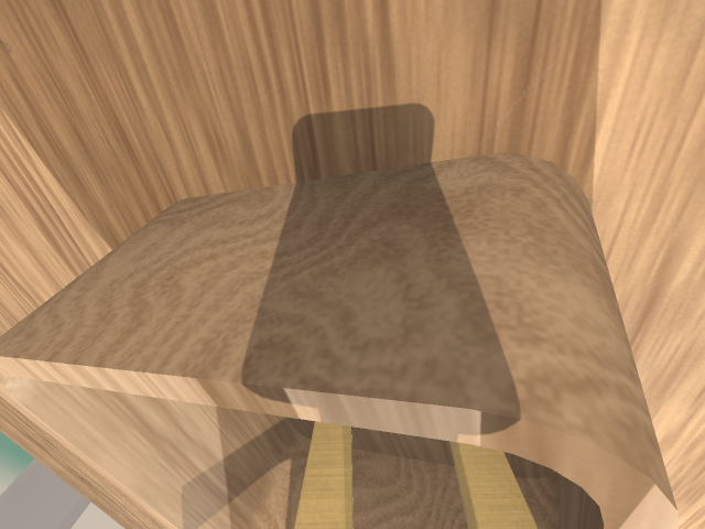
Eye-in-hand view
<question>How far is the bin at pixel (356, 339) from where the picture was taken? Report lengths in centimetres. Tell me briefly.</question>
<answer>4.8 cm, roughly.</answer>
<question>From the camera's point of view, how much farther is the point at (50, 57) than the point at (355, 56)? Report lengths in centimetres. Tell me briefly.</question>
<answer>By about 2.3 cm.</answer>
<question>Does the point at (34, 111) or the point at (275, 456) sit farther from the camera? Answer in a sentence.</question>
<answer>The point at (275, 456) is further.</answer>
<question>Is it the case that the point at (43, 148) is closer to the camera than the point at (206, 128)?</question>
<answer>no</answer>
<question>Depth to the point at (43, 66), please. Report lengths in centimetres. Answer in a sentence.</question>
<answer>It's roughly 10.2 cm from the lens.</answer>
